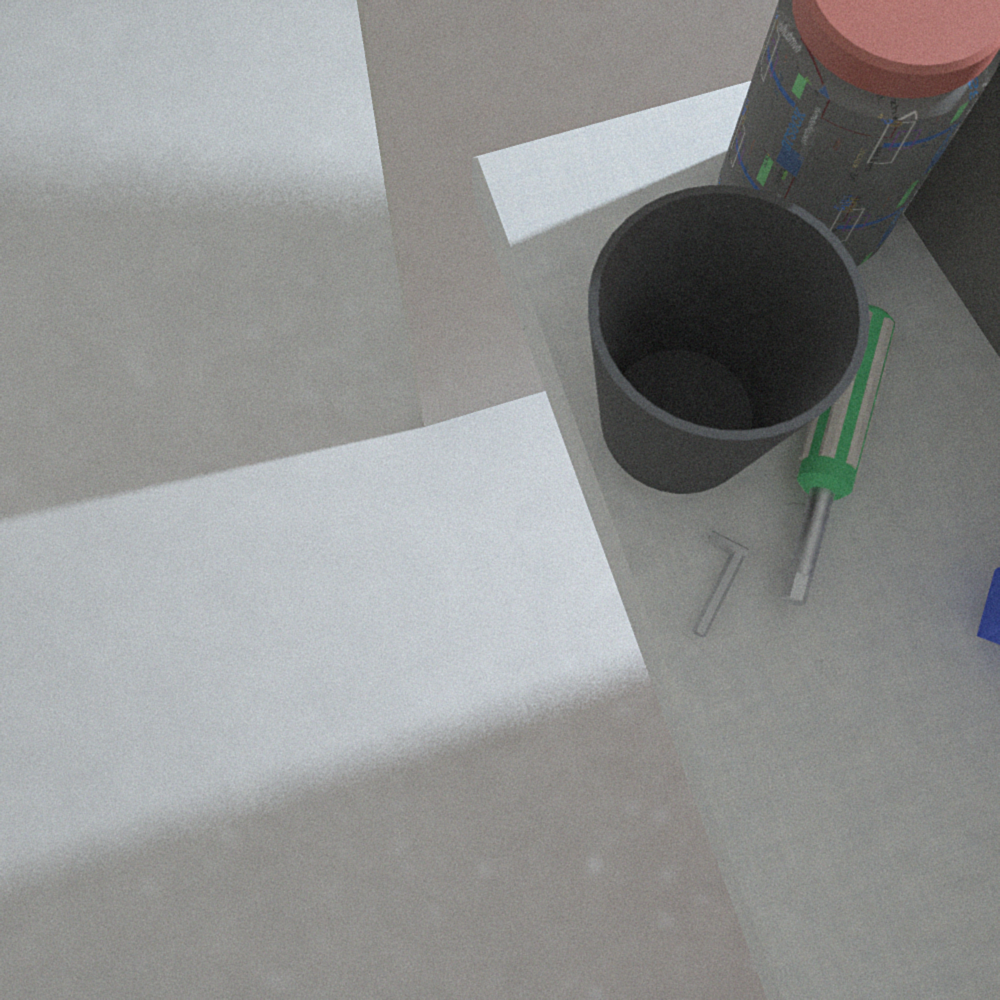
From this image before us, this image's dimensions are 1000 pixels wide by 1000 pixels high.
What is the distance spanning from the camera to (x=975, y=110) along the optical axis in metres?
0.401

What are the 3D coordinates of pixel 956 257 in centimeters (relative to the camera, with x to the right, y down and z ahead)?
(18.1, -9.6, 44.8)

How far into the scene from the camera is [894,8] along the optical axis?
13.56 inches

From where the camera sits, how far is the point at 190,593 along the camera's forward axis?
1.141 meters

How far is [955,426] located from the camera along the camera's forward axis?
1.446ft

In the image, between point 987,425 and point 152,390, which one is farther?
point 152,390

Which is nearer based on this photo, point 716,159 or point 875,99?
point 875,99

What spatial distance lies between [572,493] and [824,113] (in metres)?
0.822

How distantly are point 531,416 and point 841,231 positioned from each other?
2.588 feet

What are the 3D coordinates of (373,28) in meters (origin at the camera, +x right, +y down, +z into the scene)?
(-0.069, -0.259, 0.621)

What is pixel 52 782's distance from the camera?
108.5 cm

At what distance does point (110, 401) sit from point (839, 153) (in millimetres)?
979

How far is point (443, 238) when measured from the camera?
33.52 inches

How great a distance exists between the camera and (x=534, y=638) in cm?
113.2

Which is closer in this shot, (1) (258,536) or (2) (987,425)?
(2) (987,425)

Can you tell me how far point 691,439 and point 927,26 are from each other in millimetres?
144

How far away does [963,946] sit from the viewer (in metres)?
0.384
